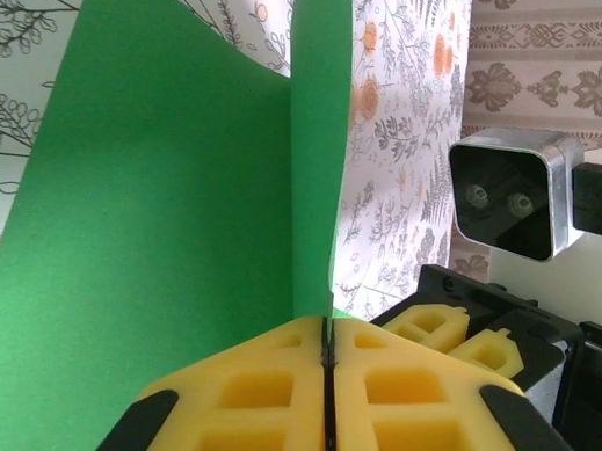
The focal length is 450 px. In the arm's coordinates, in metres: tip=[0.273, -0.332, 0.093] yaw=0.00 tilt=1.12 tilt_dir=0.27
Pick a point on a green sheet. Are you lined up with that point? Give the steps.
Green sheet: at (146, 259)
Spot straight below the gripper: (92, 273)
Gap right in the image ≈ 0.018 m
Gap up in the image ≈ -0.002 m
Image right, in the arm's axes = (cos(yaw), sin(yaw)) = (cos(0.00), sin(0.00)) = (1.000, 0.000)
Image up, in the arm's axes = (-sin(yaw), cos(yaw)) = (0.000, 1.000)
Move = gap right · image right + gap up · image up = 0.018 · (1.000, 0.000) + (-0.002) · (0.000, 1.000) = (0.018, -0.002) m
New position = tip + move = (0.273, -0.332) + (0.018, -0.002) = (0.291, -0.334) m
Distance to move = √(0.018² + (-0.002)²) = 0.018 m
Lined up (within 0.02 m)? 0.018 < 0.02, so yes
